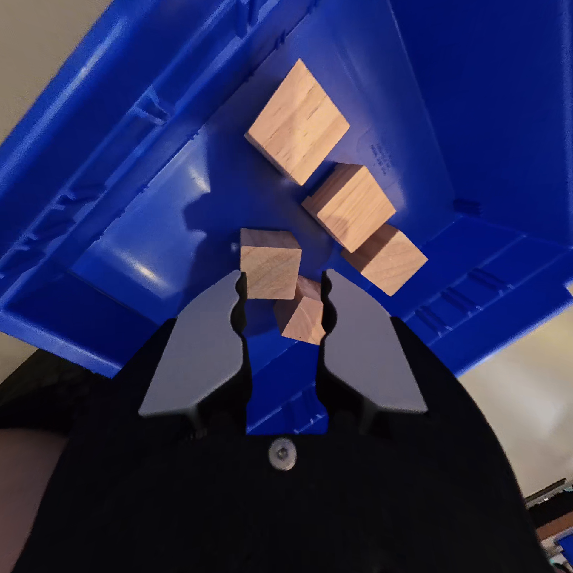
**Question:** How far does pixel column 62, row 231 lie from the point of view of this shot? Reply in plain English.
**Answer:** I'd estimate 109 mm.

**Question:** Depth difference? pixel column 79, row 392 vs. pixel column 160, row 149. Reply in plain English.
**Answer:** Pixel column 79, row 392 is farther by 80 mm.

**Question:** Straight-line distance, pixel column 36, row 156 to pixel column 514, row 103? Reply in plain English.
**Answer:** My estimate is 201 mm.

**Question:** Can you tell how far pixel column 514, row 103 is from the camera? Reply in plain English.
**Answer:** Approximately 123 mm.

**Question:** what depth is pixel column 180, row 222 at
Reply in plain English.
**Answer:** Around 169 mm.

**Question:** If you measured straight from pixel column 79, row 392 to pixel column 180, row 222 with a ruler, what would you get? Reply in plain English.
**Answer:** The distance is about 171 mm.

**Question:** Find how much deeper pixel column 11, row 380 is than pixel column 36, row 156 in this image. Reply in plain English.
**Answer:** Around 129 mm deeper.

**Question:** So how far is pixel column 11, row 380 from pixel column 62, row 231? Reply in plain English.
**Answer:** The distance is about 176 mm.

